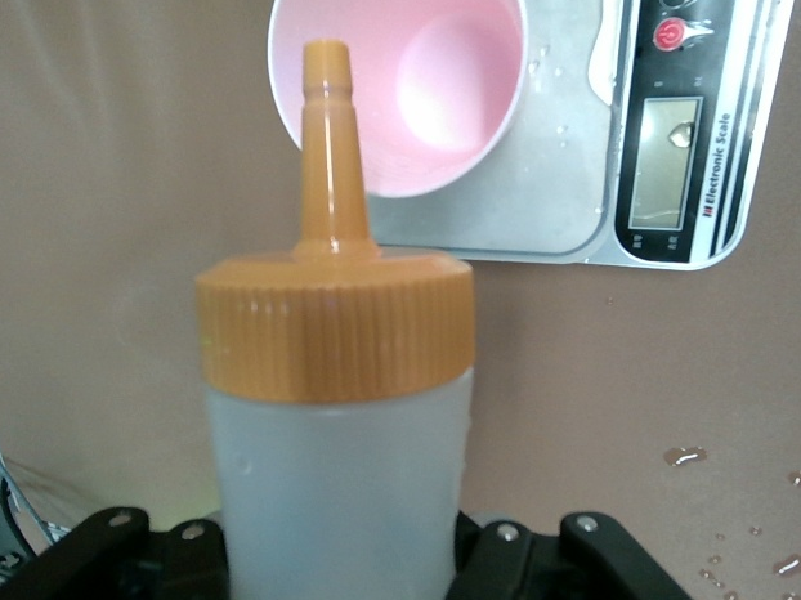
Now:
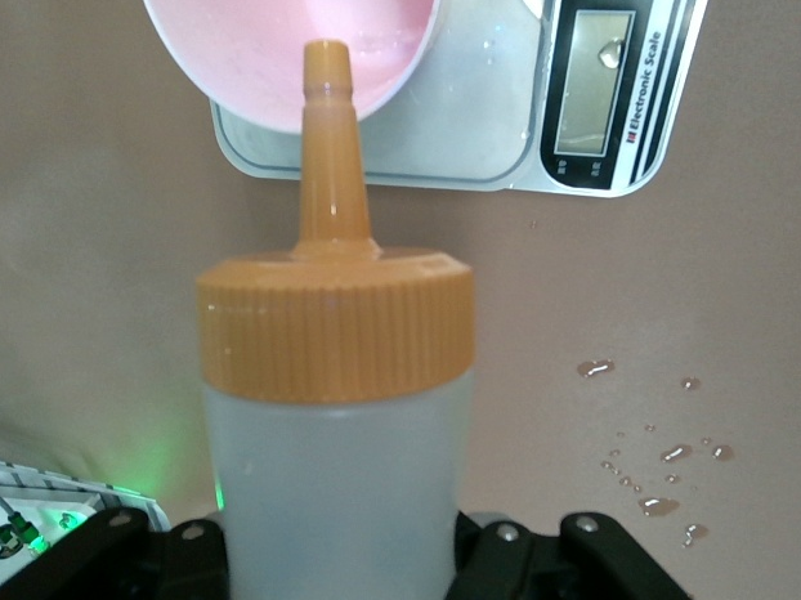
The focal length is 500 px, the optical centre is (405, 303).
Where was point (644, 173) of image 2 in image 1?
[724, 246]
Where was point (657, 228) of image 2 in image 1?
[743, 304]
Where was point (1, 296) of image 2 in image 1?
[105, 366]
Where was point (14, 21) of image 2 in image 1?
[156, 132]
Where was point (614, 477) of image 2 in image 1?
[717, 590]
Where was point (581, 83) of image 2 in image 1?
[653, 161]
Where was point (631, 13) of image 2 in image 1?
[699, 98]
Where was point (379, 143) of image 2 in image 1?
[458, 220]
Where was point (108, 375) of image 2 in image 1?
[186, 446]
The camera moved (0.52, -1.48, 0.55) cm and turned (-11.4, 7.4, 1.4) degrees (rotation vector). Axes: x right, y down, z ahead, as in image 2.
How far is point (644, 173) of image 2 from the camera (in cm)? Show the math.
Same point in image 1: (724, 246)
Lens distortion: small
Without the rotation = (724, 246) rotated by (11.4, -7.4, -1.4) degrees = (648, 142)
Shift in y = 142 - 173 = -31 px
Pixels from centre = 142 - 303 = -161 px
Depth = (focal length · move down - pixels from centre · move ahead) / shift = (500 · (-1.48) - (-161) · 0.55) / (-31) = (-740 - (-88.55)) / (-31) = -651.45 / (-31) = 21.0 cm
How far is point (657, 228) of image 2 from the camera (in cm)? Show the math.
Same point in image 1: (743, 304)
Lens distortion: small
Without the rotation = (743, 304) rotated by (11.4, -7.4, -1.4) degrees = (660, 200)
Shift in y = 200 - 228 = -28 px
Pixels from centre = 200 - 303 = -103 px
Depth = (focal length · move down - pixels from centre · move ahead) / shift = (500 · (-1.48) - (-103) · 0.55) / (-28) = (-740 - (-56.65)) / (-28) = -683.35 / (-28) = 24.4 cm
